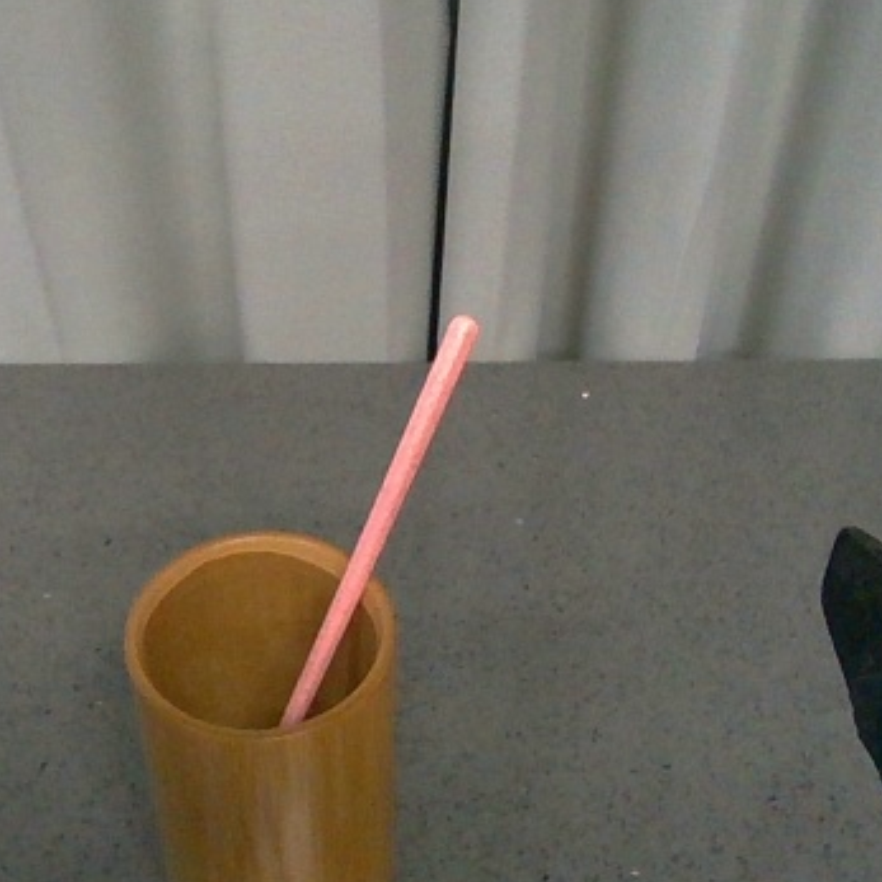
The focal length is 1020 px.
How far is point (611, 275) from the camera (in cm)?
65.9
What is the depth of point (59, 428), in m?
0.62
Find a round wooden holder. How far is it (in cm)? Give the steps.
Location: (257, 801)
Endpoints: (141, 729), (392, 729)
Size in the image = 392 − 141 = 251 px
True size ≈ 7.4 cm
Depth = focal length × true size / size in the image = 1020 × 7.4 / 251 = 30.1 cm
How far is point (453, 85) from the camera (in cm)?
58.1
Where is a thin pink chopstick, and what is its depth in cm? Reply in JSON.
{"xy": [382, 507], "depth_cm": 30.7}
